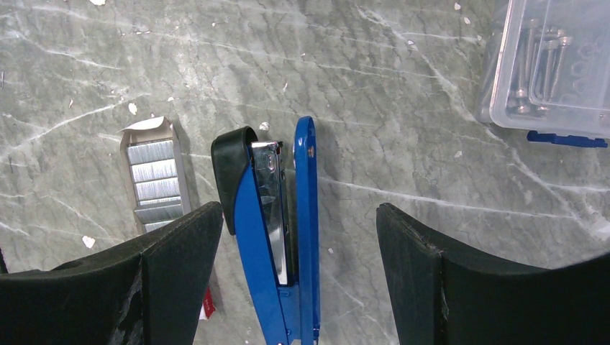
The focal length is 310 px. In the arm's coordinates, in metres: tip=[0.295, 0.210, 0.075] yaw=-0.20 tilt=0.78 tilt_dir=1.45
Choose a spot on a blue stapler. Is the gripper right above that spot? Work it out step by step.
Blue stapler: pixel (278, 248)
Spot straight below the gripper: (305, 198)
Offset right in the image ≈ -0.019 m
Offset up in the image ≈ -0.034 m
Image right, in the arm's axes = (cos(yaw), sin(yaw)) = (cos(-0.20), sin(-0.20)) = (0.980, -0.199)
Image up, in the arm's axes = (-sin(yaw), cos(yaw)) = (0.199, 0.980)
Move = offset right × image right + offset up × image up = -0.019 × (0.980, -0.199) + (-0.034) × (0.199, 0.980) = (-0.025, -0.030) m
Goal = tip + move = (0.295, 0.210) + (-0.025, -0.030) = (0.270, 0.180) m
Length of the move = √((-0.025)² + (-0.030)²) = 0.039 m
Lined up (within 0.02 m)? 0.039 ≥ 0.02, so no
